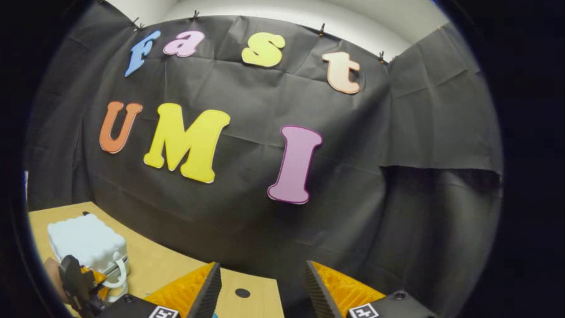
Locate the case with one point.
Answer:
[87, 242]

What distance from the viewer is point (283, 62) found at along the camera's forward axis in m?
0.84

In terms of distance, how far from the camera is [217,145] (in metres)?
0.74

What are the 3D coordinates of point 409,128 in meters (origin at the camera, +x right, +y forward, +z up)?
(0.570, 0.750, 0.167)

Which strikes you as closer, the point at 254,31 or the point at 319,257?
the point at 319,257

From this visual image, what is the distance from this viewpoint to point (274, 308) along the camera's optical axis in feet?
1.60

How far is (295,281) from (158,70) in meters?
1.33

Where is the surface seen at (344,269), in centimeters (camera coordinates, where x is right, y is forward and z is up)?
(29.0, 72.8, -55.1)

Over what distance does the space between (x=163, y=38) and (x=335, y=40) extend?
3.319ft

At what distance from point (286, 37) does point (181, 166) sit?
0.89 m

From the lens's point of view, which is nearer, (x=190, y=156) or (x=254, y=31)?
(x=190, y=156)

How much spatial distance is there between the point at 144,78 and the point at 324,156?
100.1 cm

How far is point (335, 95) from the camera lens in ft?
2.77

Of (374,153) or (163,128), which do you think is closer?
(163,128)

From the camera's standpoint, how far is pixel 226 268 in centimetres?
67.6

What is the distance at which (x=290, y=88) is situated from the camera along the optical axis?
0.82 metres

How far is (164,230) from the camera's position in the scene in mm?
663

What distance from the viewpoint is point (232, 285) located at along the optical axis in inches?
22.65
